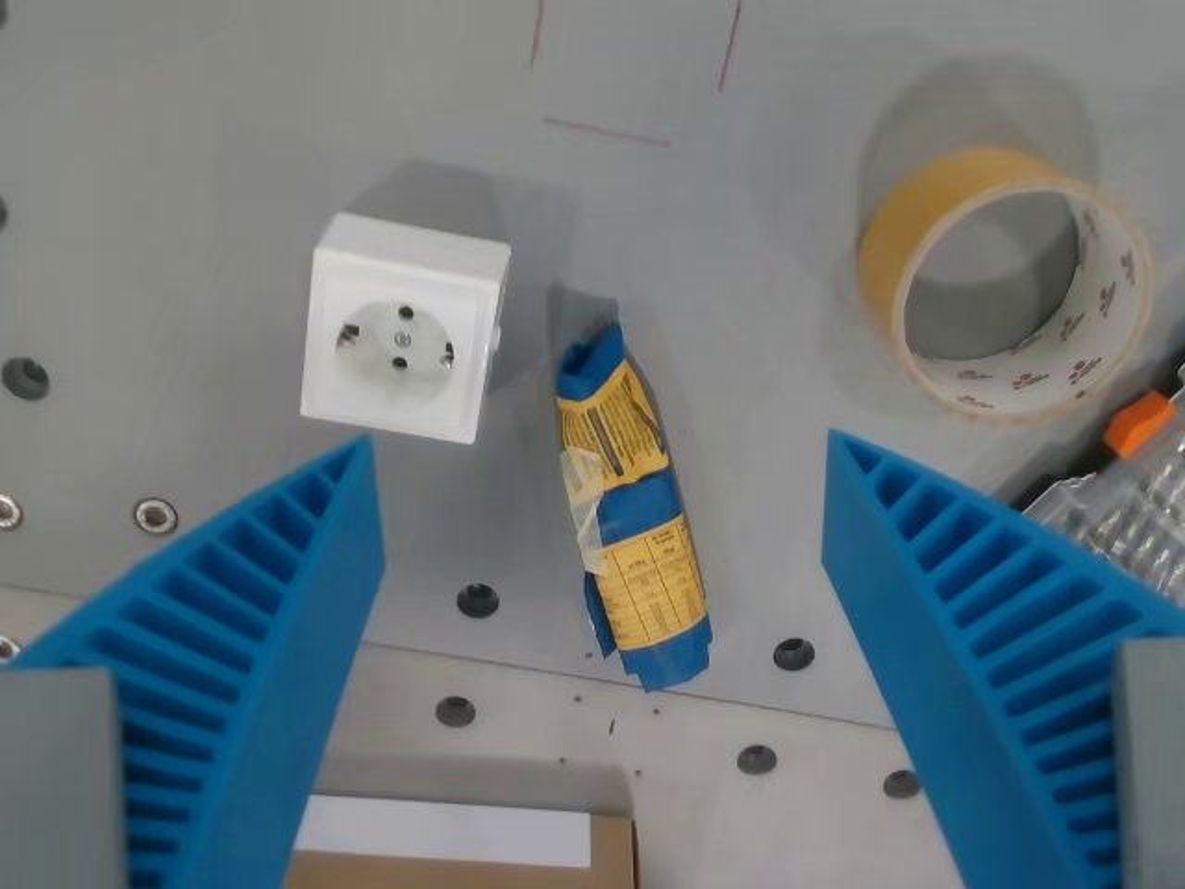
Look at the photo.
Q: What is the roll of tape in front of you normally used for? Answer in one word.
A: Sticking
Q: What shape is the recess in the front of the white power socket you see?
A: The recess in the socket is round.
Q: How long is the blue bag near 630,512 from one end to the other? I need it in metres. Round it. Answer in JSON.
A: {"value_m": 0.15}
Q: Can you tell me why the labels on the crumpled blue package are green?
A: They're yellow, not green.
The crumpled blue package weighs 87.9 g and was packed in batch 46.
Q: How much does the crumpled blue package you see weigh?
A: The crumpled blue package weighs 87.9 g.
